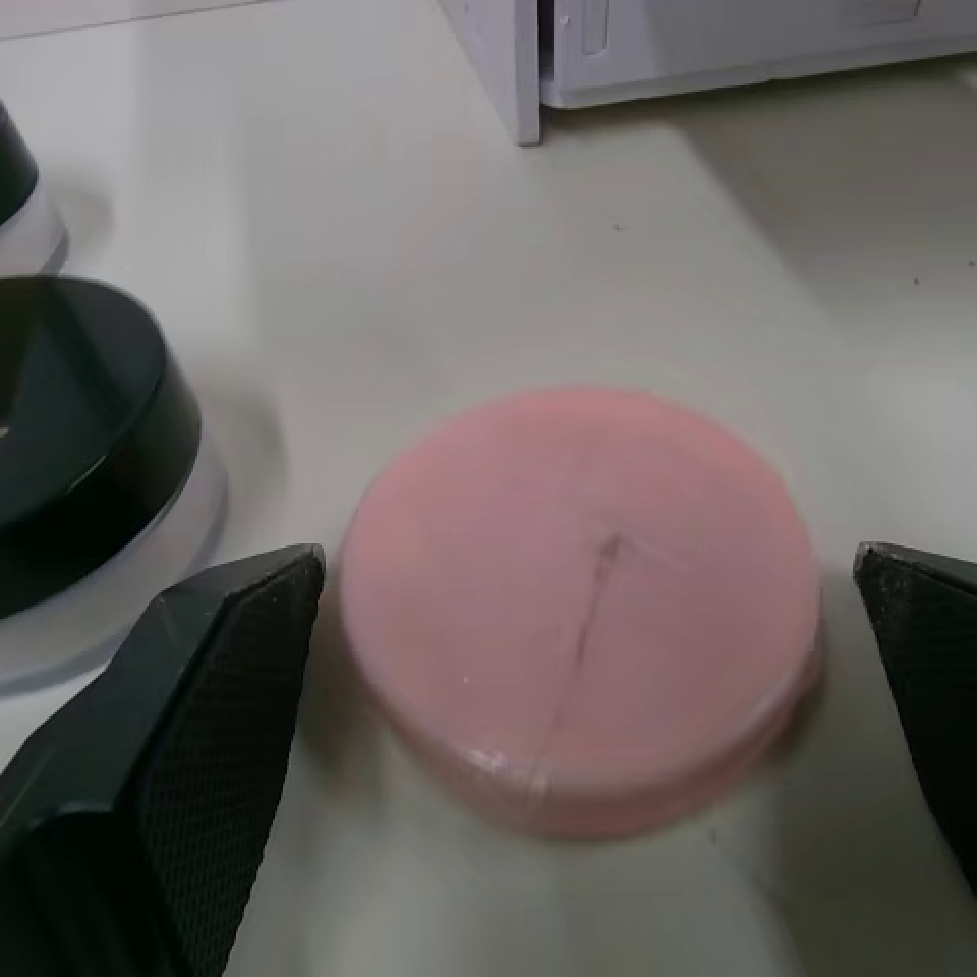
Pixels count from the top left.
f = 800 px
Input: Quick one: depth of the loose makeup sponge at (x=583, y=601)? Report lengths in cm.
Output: 8.8 cm.
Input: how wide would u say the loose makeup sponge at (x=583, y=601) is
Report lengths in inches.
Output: 2.1 in.
